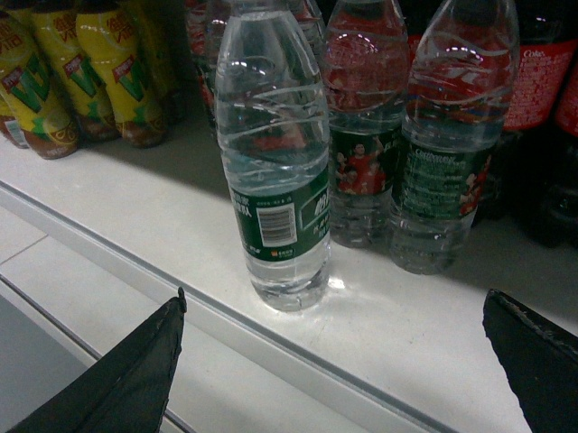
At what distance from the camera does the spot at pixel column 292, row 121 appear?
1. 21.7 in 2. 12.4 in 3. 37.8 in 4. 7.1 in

4.

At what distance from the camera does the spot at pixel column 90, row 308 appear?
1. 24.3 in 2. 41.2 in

1.

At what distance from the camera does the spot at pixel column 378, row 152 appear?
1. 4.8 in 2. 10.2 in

2.

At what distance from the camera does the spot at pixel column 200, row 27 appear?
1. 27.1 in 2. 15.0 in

2.

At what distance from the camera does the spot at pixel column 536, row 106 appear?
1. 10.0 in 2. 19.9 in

1.

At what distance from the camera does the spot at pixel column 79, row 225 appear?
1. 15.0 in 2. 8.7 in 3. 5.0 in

1.

